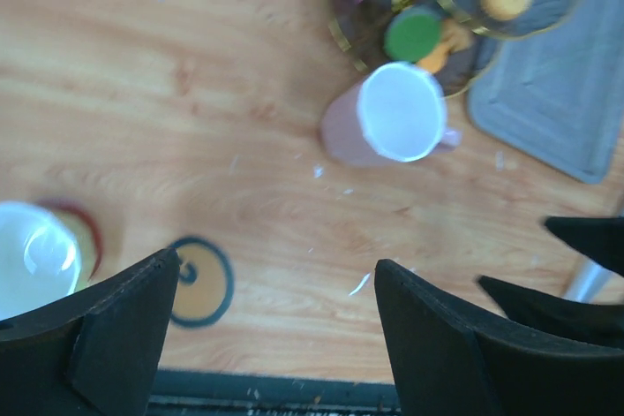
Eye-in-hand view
The off-center distance of the smiley coaster at (x=204, y=293) from the gripper centerline is 7.5 cm to the left.
